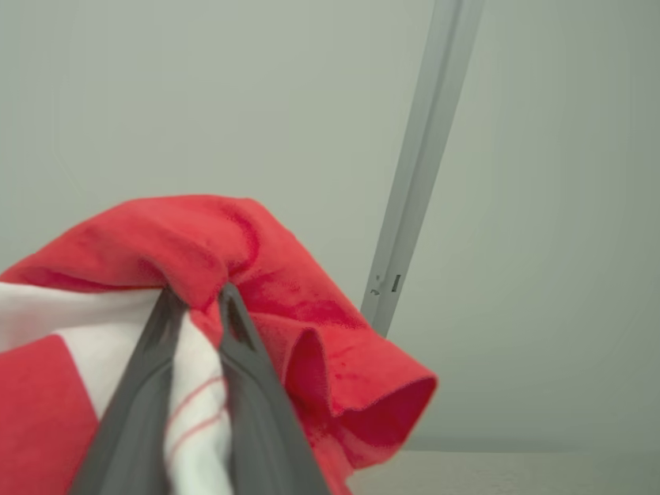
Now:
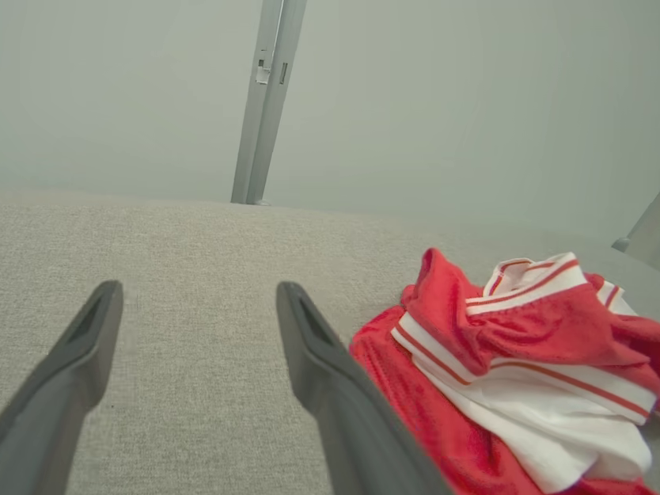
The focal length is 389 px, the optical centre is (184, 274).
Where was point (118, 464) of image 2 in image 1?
out of view
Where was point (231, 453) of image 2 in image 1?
out of view
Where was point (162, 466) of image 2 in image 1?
out of view
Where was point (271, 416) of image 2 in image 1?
out of view
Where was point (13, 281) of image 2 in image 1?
out of view
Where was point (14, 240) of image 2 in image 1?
out of view
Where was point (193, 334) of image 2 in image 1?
out of view
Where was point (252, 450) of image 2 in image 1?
out of view
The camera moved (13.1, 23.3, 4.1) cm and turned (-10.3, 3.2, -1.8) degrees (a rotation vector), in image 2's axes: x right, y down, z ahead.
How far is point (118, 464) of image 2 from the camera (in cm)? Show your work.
Same point in image 1: out of view, so can't triangulate
Depth by eye ≈ 18.2 cm
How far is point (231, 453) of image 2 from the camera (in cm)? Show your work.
Same point in image 1: out of view, so can't triangulate
Depth by eye ≈ 19.0 cm
